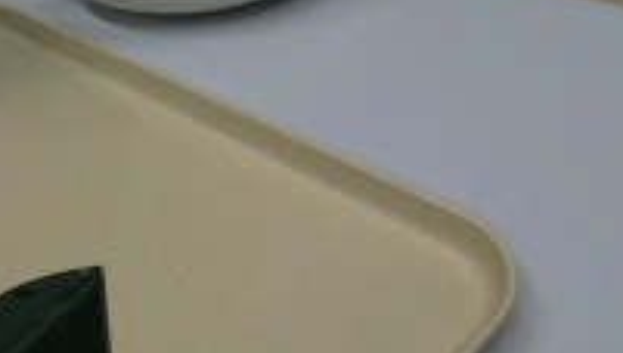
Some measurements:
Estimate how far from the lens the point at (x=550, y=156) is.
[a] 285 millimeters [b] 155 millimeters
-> [a] 285 millimeters
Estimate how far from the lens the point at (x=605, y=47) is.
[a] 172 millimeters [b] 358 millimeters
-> [b] 358 millimeters
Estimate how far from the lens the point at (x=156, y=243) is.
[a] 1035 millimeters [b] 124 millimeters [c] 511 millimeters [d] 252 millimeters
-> [d] 252 millimeters
